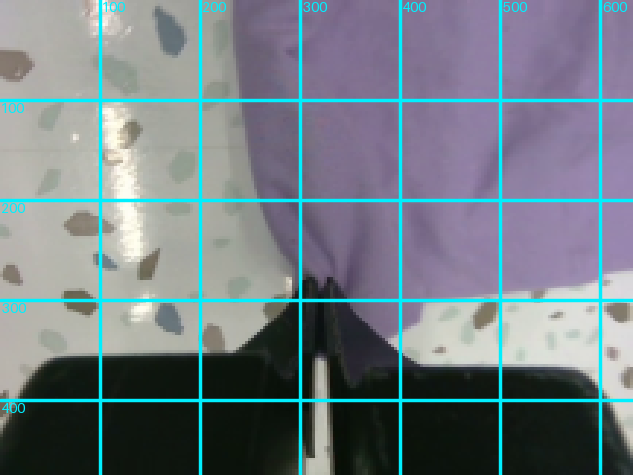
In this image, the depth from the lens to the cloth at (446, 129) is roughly 19.2 centimeters.
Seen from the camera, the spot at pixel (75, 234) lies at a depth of 17.9 centimeters.
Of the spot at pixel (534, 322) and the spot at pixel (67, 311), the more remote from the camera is the spot at pixel (534, 322).
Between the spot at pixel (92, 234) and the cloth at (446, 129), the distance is 17.7 centimeters.
